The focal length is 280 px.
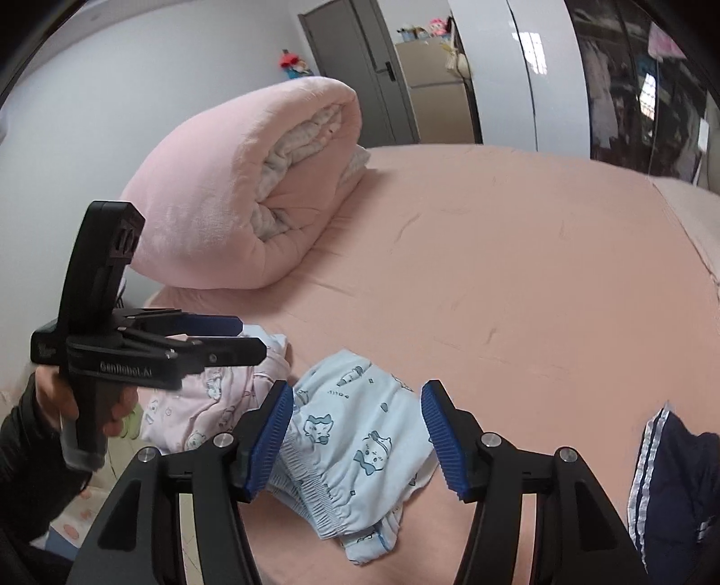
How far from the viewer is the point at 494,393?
29.7 centimetres

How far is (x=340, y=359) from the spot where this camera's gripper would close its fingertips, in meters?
0.22

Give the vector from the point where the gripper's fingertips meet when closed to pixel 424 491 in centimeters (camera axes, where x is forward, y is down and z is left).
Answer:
(11.4, 15.3, -6.4)

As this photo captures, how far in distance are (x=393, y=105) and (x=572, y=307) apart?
217.5 centimetres

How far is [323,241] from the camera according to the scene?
0.66m

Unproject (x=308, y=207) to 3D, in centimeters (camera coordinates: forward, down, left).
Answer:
(62.4, -24.6, 12.8)

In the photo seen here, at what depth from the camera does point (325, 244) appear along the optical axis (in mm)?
641

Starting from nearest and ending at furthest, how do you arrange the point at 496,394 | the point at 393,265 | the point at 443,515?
the point at 443,515 < the point at 496,394 < the point at 393,265

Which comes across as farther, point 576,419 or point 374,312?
point 374,312

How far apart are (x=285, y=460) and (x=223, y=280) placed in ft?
1.26

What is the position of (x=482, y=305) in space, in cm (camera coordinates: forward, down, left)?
(40.0, -0.7, -18.4)

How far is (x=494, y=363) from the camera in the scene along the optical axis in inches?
12.88

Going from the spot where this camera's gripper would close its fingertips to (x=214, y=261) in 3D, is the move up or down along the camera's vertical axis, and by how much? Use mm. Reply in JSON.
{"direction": "up", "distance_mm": 126}

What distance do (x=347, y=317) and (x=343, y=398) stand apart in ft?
0.58

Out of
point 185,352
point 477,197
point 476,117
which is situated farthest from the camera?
point 476,117

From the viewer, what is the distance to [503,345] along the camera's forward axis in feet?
1.12

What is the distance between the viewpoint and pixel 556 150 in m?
1.13

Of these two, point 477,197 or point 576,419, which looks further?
point 477,197

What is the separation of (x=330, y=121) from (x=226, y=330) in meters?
0.69

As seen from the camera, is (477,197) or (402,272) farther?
(477,197)

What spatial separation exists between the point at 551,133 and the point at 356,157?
125.0 centimetres

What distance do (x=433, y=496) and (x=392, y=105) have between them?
2.42 m

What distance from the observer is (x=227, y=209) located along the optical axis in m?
0.40

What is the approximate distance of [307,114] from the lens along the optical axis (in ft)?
1.67

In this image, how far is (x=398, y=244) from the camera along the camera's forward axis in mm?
568

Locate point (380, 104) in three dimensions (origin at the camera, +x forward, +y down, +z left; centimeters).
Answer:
(182.6, -169.5, -15.6)

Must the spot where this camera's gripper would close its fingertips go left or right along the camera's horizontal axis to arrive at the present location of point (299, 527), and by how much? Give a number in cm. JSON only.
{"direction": "left", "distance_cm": 7.1}
